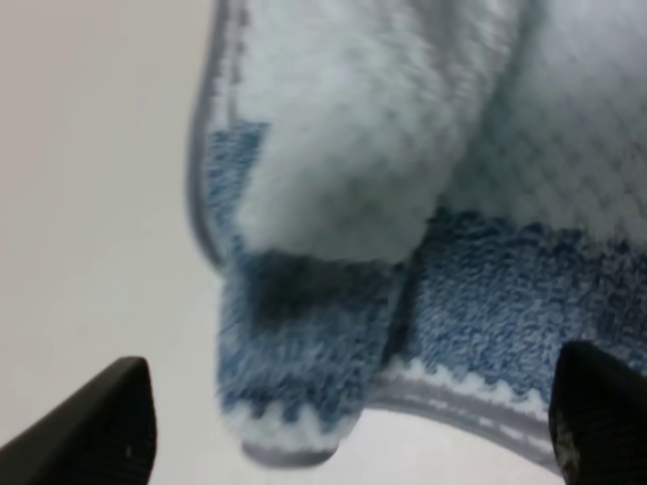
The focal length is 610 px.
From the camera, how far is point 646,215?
0.546ft

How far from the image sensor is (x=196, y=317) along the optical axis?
25.6cm

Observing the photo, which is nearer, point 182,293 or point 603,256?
point 603,256

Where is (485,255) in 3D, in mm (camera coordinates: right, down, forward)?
(47, 4, 178)

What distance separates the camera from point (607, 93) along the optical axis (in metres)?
0.168

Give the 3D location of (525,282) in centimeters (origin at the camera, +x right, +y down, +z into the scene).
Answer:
(5.7, 1.2, 17.5)

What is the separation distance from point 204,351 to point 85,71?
4.93 inches

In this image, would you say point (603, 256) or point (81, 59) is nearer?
point (603, 256)

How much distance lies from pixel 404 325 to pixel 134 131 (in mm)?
137

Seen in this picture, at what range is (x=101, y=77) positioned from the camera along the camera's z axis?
252 mm

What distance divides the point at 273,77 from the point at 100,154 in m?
0.095

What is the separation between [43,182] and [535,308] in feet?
0.707

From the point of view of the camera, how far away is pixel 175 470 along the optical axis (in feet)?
0.909

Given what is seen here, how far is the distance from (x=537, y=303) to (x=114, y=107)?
0.589 ft

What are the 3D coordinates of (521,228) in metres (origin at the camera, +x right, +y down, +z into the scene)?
(0.056, -0.003, 0.174)

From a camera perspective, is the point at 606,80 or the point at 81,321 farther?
the point at 81,321

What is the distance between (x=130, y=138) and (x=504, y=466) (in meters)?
0.188

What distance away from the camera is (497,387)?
179 millimetres

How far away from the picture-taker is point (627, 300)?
0.168 metres

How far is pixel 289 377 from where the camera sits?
172 mm

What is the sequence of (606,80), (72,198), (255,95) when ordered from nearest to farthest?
(606,80) → (255,95) → (72,198)

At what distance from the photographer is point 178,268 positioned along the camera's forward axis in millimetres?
255

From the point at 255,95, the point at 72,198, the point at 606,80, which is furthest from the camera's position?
the point at 72,198
